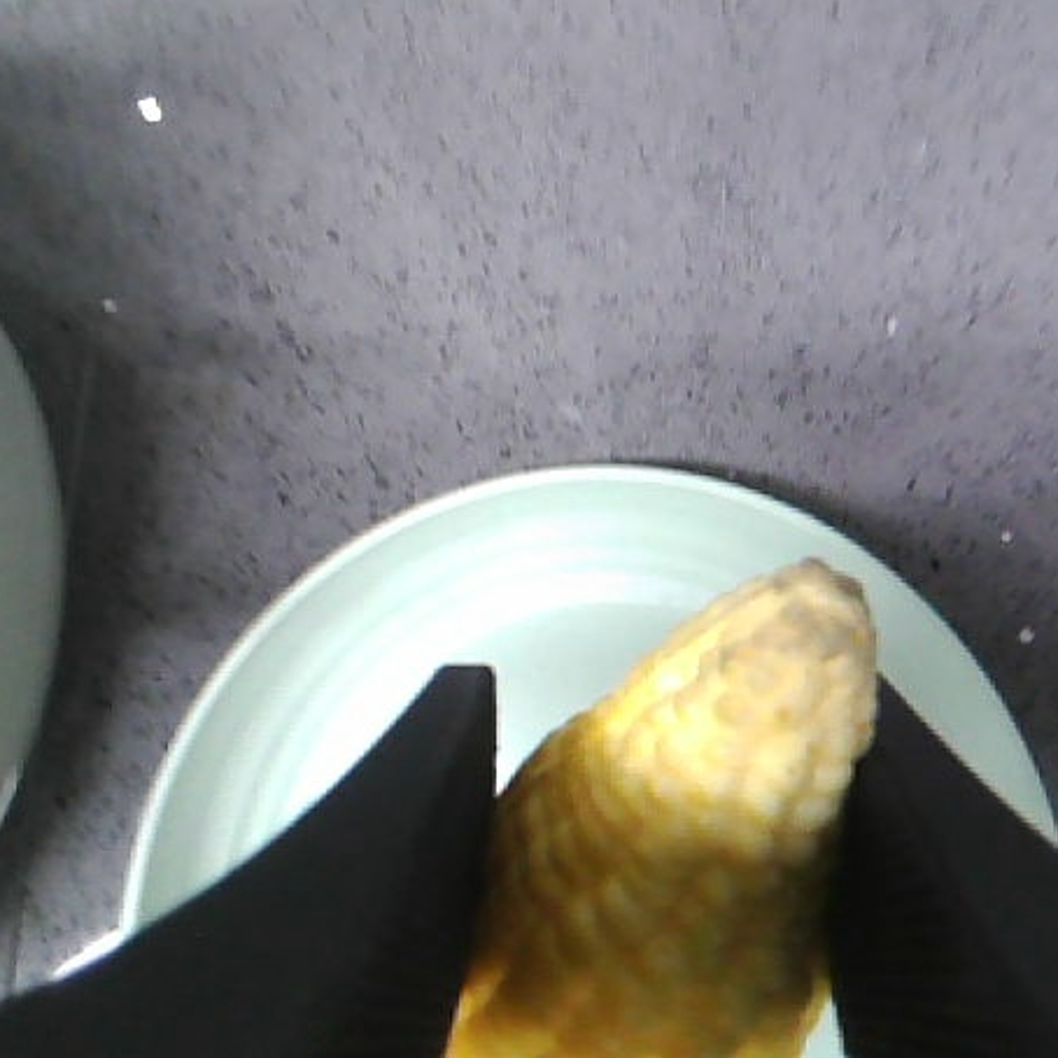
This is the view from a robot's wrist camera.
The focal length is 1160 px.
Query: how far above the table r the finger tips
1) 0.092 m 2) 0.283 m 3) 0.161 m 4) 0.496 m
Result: 3
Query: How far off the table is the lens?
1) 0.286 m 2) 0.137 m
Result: 1
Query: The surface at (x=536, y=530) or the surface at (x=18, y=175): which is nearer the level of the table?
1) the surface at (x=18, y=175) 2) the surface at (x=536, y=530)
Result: 1
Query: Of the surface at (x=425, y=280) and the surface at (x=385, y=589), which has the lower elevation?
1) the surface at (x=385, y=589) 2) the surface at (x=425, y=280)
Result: 2
